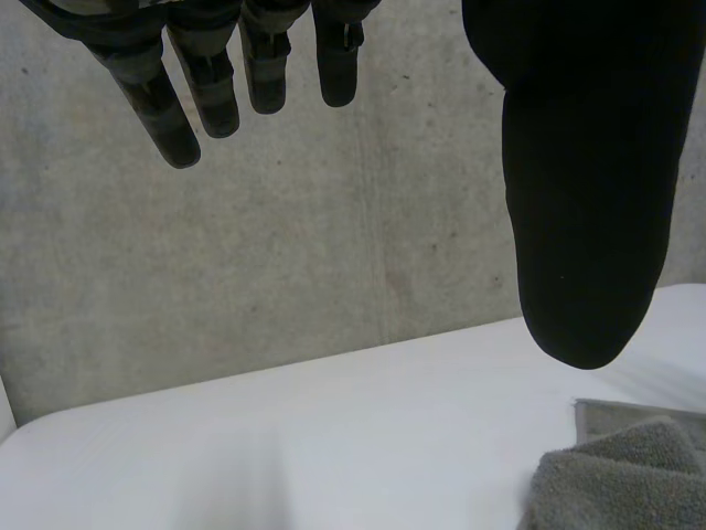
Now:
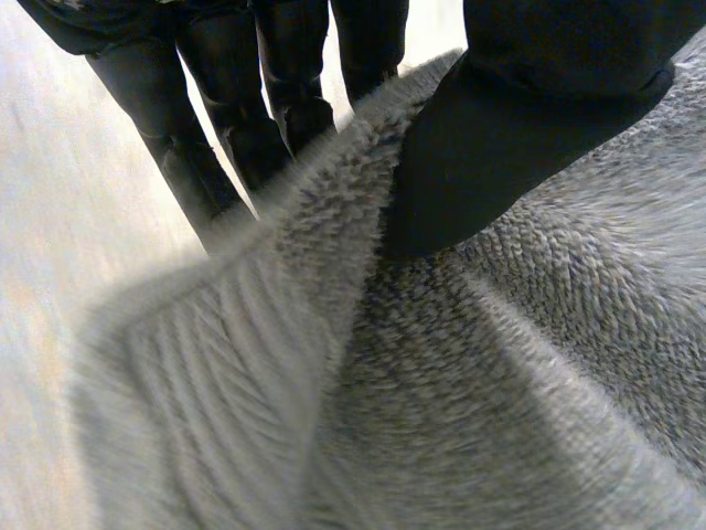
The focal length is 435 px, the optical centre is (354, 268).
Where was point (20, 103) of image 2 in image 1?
out of view
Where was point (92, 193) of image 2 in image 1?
out of view
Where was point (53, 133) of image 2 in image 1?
out of view
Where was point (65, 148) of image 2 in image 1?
out of view
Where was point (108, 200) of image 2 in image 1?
out of view
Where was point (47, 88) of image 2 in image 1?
out of view
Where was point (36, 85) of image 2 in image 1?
out of view
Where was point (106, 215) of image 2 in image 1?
out of view
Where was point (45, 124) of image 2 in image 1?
out of view
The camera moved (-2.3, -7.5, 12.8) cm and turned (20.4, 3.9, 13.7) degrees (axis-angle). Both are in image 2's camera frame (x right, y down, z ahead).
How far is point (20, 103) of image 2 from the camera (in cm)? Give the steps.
Match in image 1: out of view, so can't triangulate
Estimated depth ~ 57.4 cm
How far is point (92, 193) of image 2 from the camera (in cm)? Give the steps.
Match in image 1: out of view, so can't triangulate
Estimated depth ~ 57.2 cm
